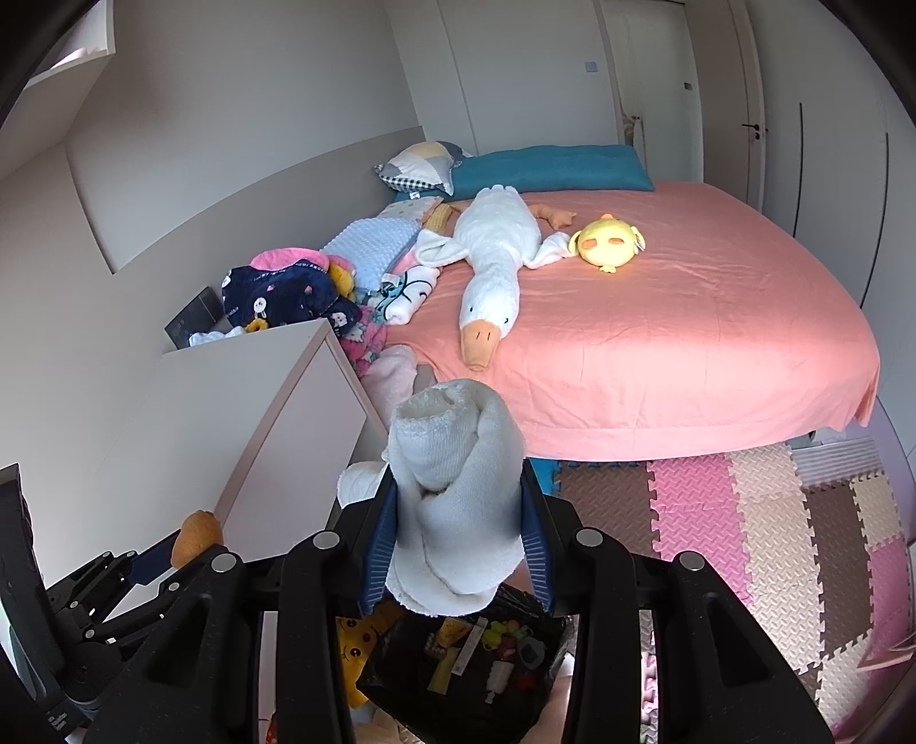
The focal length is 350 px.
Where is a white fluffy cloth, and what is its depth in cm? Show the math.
Location: (456, 445)
Endpoints: (399, 498), (520, 498)
Span in pixels = 520 - 399 = 121 px
Physical span ≈ 3.6 cm
Distance from the camera = focal length · physical span / span in pixels = 350 · 3.6 / 121 = 10.4 cm
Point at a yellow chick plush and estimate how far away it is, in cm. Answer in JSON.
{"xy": [605, 241], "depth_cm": 86.7}
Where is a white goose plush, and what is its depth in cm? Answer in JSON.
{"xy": [497, 233], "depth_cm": 92.3}
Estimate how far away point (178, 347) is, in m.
0.60
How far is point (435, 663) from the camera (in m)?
0.64
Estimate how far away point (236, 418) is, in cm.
32.5
